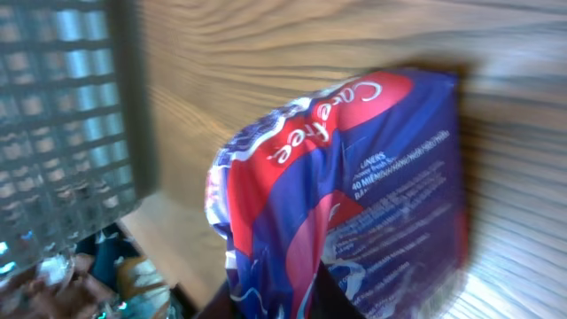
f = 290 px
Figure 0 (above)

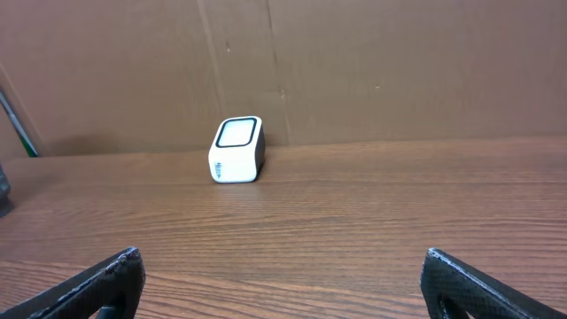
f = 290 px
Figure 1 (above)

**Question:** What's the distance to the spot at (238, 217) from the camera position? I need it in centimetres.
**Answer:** about 44.1 cm

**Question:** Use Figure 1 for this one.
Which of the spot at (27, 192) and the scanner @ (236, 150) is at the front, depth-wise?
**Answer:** the scanner @ (236, 150)

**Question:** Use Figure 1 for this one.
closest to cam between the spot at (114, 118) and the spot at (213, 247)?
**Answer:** the spot at (213, 247)

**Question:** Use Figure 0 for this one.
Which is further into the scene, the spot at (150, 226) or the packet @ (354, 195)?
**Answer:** the spot at (150, 226)

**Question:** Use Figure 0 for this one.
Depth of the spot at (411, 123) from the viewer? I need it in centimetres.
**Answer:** about 9.8 cm

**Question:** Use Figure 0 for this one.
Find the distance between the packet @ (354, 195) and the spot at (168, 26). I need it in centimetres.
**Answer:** about 29.3 cm

